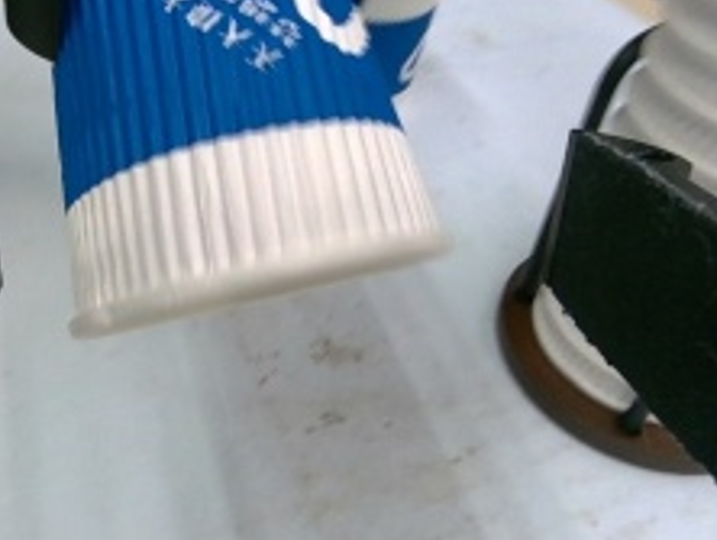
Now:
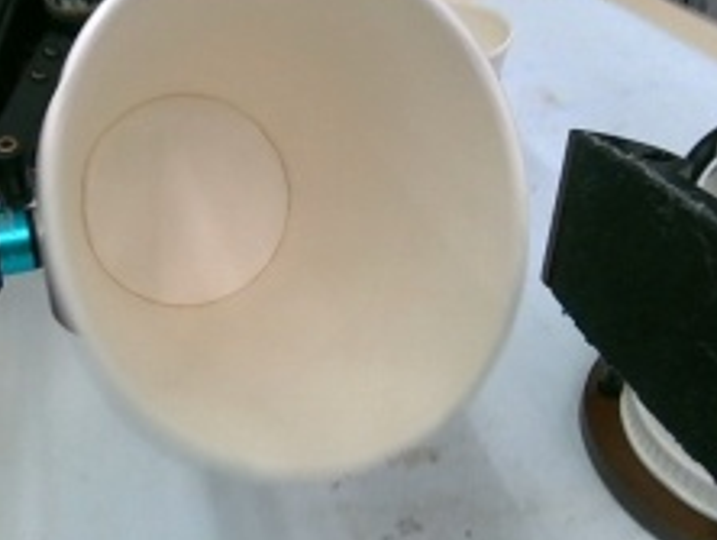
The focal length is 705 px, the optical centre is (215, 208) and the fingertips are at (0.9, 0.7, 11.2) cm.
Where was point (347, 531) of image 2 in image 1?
[272, 422]
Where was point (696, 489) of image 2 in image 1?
[597, 380]
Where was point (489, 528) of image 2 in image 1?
[407, 419]
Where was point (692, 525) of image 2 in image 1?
[592, 413]
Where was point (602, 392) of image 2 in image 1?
[518, 299]
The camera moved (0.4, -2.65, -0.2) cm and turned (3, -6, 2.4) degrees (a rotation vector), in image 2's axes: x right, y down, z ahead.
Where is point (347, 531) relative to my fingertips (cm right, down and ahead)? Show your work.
Match in image 1: (272, 422)
Lens distortion: small
With the camera's turn undone = (272, 422) rotated by (-3, 6, -2.4) degrees = (359, 462)
Parallax in y = 462 - 531 = -69 px
Pixels from centre = 462 - 208 = 254 px
Depth = (focal length × move down - pixels from centre × move ahead) / parallax = (705 × (-2.65) - 254 × (-0.2)) / (-69) = (-1868.25 - (-50.8)) / (-69) = -1817.45 / (-69) = 26.3 cm
Right of the camera = (x - centre x) × depth / focal length = (347 - 215) × 26.3 / 705 = 4.9 cm
Down from the camera = (y - centre y) × depth / focal length = (531 - 208) × 26.3 / 705 = 12.0 cm
From the fingertips = (right, down, depth) - fingertips = (4.9, 12.0, 26.3) - (0.9, 0.7, 11.2) = (4.0, 11.3, 15.1) cm
If I closed now, would that point be between the fingertips? no
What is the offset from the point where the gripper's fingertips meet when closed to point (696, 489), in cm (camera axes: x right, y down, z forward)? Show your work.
Match in image 1: (597, 380)
Lens distortion: small
With the camera's turn undone = (597, 380) rotated by (-3, 6, -2.4) degrees = (714, 414)
Parallax in y = 414 - 489 = -75 px
Pixels from centre = 414 - 208 = 206 px
Depth = (focal length × move down - pixels from centre × move ahead) / parallax = (705 × (-2.65) - 206 × (-0.2)) / (-75) = (-1868.25 - (-41.2)) / (-75) = -1827.05 / (-75) = 24.4 cm
Right of the camera ≈ 16.8 cm
Down from the camera ≈ 9.8 cm
From the fingertips = (right, down, depth) - fingertips = (16.8, 9.8, 24.4) - (0.9, 0.7, 11.2) = (15.9, 9.1, 13.2) cm
If I closed now, would that point be between the fingertips? no
